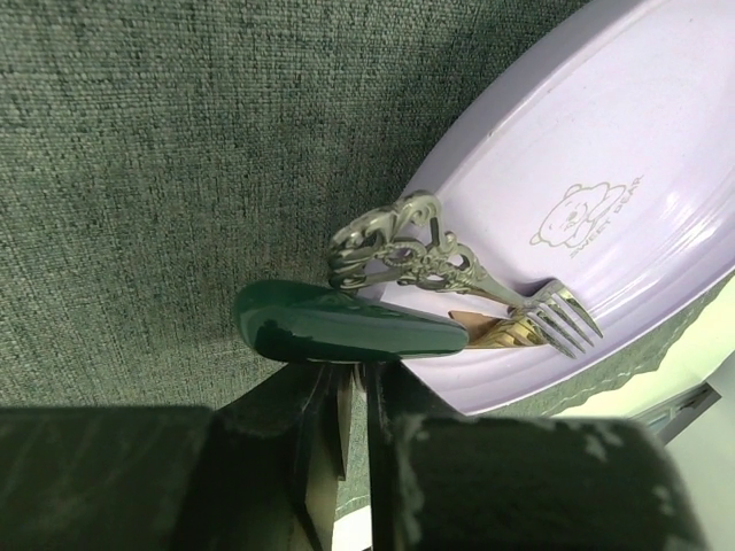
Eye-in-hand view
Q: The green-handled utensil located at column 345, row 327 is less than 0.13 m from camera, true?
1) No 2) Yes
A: 2
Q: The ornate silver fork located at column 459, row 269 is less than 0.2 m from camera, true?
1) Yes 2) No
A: 1
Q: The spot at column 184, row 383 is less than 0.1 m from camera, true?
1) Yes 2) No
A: 2
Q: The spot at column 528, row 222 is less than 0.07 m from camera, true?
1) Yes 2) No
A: 2
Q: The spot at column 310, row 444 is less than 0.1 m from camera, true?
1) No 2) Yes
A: 2
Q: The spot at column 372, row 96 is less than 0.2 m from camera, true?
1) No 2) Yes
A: 2
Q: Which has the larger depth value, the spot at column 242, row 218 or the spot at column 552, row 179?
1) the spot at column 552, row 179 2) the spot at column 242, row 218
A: 1
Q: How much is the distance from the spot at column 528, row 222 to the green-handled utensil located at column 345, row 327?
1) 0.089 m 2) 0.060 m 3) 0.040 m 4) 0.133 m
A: 1
